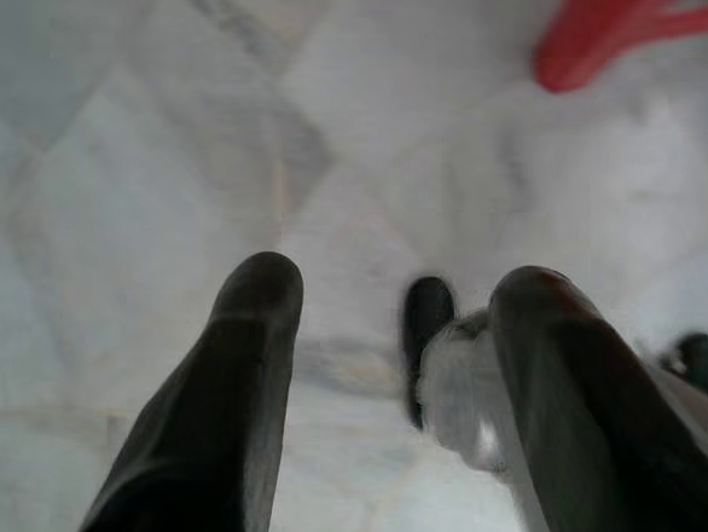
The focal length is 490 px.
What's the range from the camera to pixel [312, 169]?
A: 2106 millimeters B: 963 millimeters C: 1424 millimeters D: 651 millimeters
D
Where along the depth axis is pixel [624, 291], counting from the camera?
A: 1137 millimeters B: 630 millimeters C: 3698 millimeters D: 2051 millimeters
B
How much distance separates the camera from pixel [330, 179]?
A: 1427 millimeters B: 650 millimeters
B
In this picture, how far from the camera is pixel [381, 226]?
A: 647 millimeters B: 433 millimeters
A
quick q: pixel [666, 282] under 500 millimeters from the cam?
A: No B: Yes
A
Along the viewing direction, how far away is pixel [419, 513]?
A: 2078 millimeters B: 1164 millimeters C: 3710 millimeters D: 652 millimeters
D
